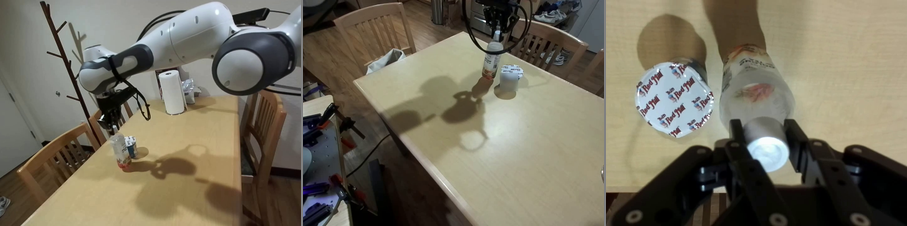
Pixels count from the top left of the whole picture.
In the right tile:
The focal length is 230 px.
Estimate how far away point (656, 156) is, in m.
0.426
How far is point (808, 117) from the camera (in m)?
0.394
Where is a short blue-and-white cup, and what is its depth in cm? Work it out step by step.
Location: (674, 99)
Endpoints: (662, 62), (685, 135)
Apparent size = sqrt((685 - 662)**2 + (135 - 62)**2) = 77 px
Actual size ~ 9.8 cm
Depth = focal length * actual size / apparent size = 230 * 9.8 / 77 = 29.3 cm
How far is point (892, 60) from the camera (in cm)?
35.1
